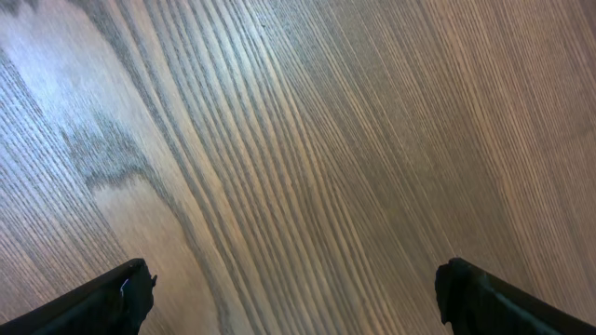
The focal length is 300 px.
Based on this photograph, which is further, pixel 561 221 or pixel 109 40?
pixel 561 221

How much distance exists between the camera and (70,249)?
198 mm

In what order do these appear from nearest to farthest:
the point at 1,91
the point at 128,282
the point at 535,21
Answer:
the point at 128,282, the point at 1,91, the point at 535,21

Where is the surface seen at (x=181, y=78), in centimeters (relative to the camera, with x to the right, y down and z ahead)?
(-7.9, -6.0, 20.0)

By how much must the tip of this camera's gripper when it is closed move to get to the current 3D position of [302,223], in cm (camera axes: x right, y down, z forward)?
(0.3, 0.7, 12.5)

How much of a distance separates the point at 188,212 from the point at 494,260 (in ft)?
0.804

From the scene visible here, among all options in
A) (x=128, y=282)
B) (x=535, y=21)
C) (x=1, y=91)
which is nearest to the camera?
(x=128, y=282)

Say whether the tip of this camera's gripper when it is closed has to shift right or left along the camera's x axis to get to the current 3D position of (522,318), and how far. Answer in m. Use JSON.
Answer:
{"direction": "right", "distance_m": 0.047}

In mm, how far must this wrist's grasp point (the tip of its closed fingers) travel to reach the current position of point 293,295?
142

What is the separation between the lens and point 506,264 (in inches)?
9.82

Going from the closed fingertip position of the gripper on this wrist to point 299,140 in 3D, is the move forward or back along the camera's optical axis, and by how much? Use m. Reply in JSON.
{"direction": "forward", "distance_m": 0.120}

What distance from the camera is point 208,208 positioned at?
0.687 feet

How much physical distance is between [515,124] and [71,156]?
0.326m

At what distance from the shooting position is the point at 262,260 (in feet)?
0.715

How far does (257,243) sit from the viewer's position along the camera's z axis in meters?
0.216

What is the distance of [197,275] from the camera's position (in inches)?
8.35

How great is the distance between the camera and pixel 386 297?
0.235 metres

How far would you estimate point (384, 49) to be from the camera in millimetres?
219

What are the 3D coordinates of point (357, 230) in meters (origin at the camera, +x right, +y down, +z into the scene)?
(0.043, 0.046, 0.227)

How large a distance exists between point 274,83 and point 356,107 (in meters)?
0.061

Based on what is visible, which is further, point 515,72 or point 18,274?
point 515,72

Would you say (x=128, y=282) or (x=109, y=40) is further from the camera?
(x=109, y=40)

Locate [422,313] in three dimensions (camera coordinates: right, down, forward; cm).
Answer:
(9.8, 11.6, 24.1)

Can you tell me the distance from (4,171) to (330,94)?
217 mm

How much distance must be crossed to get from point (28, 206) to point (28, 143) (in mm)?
40

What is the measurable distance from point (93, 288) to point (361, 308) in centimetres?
20.4

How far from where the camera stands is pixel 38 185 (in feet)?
0.631
